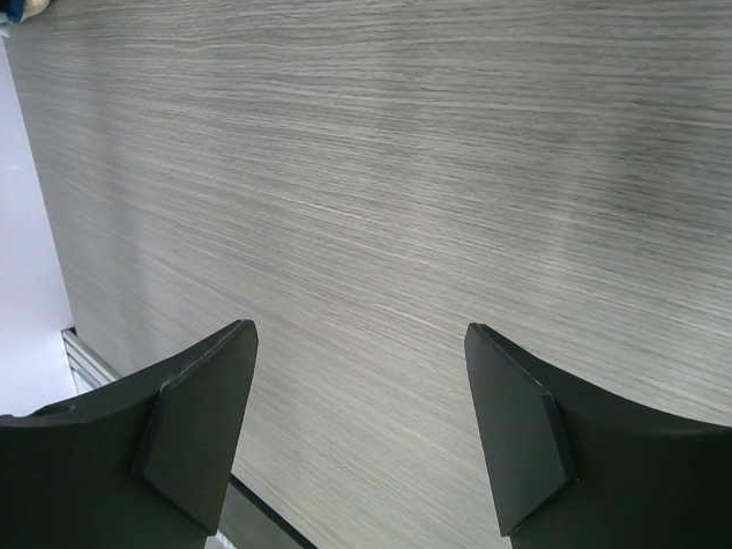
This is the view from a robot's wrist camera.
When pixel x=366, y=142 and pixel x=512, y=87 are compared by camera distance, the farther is pixel x=366, y=142.
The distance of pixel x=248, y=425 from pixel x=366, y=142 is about 31.0 cm.
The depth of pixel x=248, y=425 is 43.7 cm.
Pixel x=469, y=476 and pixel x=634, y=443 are 24.4 cm apart.
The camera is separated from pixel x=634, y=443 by 5.6 cm.
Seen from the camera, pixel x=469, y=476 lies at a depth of 27.5 cm.
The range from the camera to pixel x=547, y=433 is 8.2 cm.
